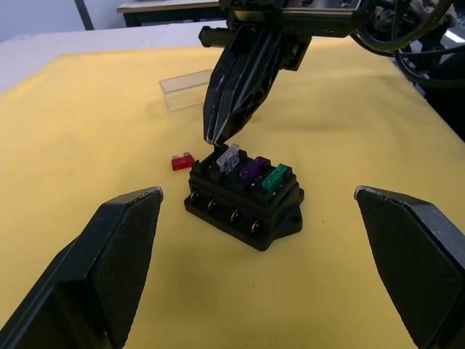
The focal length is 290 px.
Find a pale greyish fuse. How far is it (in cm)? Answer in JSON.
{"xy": [227, 158], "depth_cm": 16.2}
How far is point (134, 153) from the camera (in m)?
0.237
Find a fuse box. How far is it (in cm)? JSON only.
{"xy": [244, 200], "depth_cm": 15.4}
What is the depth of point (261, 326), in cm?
12.2
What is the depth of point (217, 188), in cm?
16.2
